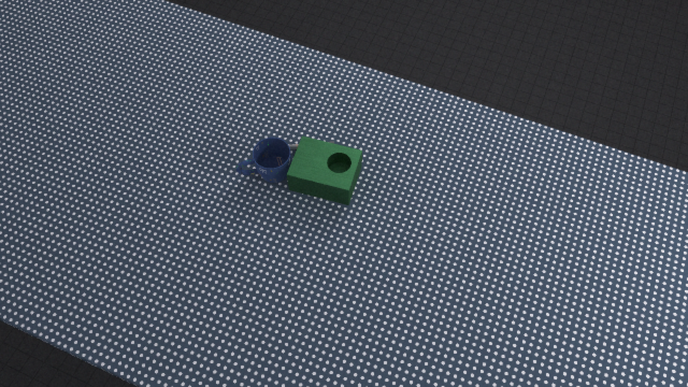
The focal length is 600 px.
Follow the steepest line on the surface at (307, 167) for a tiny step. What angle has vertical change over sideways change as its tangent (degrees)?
About 0 deg
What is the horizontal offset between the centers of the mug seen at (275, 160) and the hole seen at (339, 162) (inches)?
About 5 inches
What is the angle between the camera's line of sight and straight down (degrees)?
About 30 deg
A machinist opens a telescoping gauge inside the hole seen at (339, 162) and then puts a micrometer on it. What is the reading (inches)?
About 2 inches
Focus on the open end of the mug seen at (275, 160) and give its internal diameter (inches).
About 3 inches
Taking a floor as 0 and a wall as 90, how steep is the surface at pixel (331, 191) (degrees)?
About 89 deg
